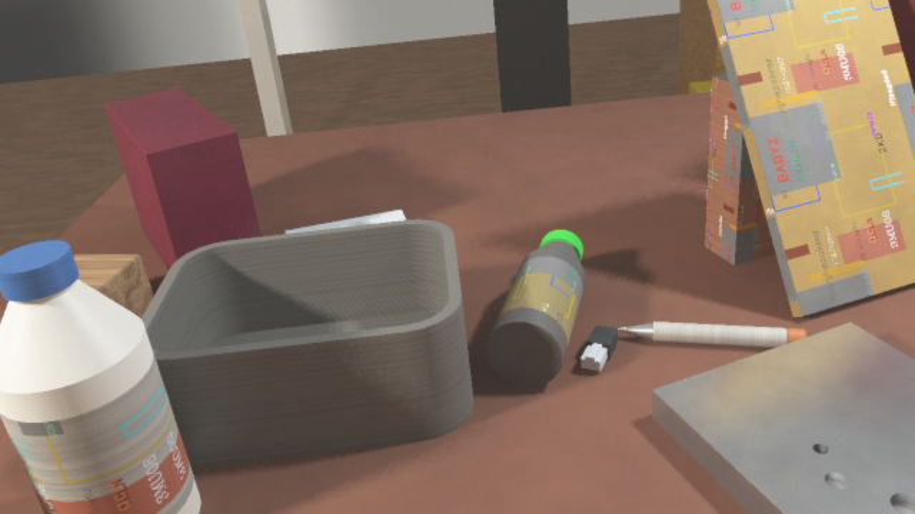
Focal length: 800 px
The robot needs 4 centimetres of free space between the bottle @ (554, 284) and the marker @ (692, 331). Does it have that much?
no
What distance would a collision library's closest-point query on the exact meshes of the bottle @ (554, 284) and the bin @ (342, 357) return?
roughly 1 centimetre
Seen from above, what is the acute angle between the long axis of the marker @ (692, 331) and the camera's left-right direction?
roughly 15°
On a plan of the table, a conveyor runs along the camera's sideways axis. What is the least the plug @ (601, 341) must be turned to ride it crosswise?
roughly 28°
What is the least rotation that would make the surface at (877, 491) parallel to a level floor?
roughly 0°
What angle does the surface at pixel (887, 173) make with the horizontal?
roughly 60°
